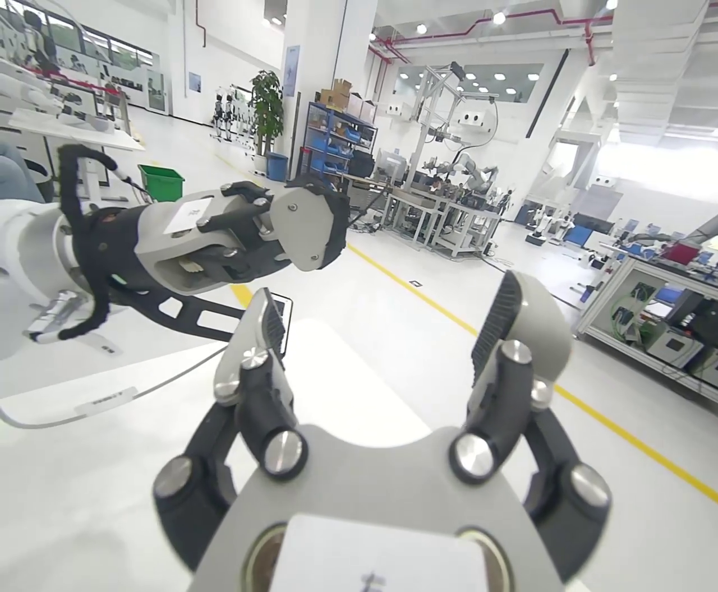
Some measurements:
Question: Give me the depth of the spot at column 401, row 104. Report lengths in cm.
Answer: 578.2 centimetres

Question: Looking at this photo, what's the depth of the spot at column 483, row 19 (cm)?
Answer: 481.9 centimetres

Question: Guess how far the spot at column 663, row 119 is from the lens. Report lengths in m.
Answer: 4.588 metres

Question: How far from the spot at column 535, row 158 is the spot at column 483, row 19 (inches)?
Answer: 112.1 inches

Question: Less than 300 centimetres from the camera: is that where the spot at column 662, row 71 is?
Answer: No

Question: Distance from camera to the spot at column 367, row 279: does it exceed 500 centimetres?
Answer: No

